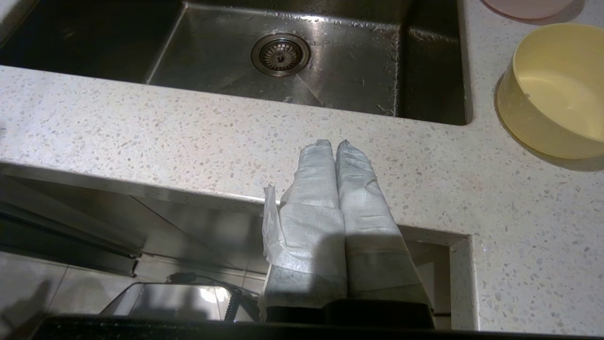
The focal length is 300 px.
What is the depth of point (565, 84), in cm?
27.7
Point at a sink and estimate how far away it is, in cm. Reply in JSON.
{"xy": [330, 71], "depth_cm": 58.7}
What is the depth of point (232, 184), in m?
0.25
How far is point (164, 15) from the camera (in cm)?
60.1
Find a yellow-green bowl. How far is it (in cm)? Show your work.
Location: (551, 89)
Edge pixels: (549, 25), (549, 157)
Span in pixels = 157 - 25 = 132 px
Actual span: about 11.4 cm
Depth = focal length * actual span / span in pixels = 300 * 11.4 / 132 = 25.9 cm
